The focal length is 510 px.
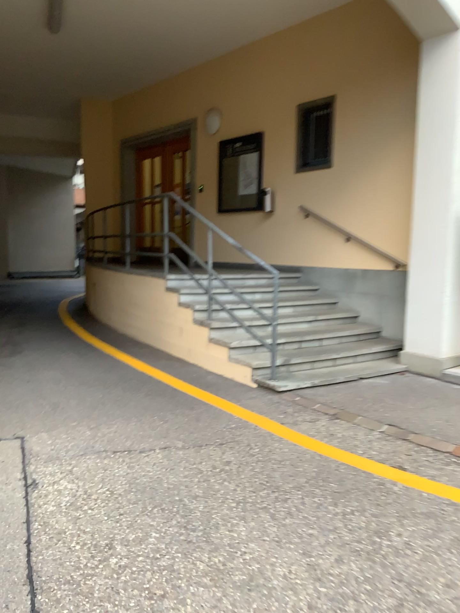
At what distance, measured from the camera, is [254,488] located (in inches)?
109

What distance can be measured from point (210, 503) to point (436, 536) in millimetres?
1094

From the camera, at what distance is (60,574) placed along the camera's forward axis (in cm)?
205

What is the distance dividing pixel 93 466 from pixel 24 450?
48 cm

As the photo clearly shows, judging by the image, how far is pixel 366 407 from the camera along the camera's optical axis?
13.4 feet

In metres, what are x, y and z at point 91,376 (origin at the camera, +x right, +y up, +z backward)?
(-1.25, -0.69, -4.59)

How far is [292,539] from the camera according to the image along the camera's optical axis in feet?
7.66

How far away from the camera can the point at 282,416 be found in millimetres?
3857

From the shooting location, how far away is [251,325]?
482 cm

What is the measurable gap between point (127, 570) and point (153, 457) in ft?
3.29

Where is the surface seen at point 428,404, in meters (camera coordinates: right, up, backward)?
(1.63, -0.86, -4.14)

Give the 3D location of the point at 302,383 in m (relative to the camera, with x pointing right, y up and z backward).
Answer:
(0.65, -0.74, -4.51)

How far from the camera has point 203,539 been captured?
7.58 feet

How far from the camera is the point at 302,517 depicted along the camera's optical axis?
2514 millimetres

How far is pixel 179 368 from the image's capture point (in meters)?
4.91

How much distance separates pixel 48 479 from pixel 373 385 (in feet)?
9.69

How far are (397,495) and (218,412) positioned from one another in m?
1.53
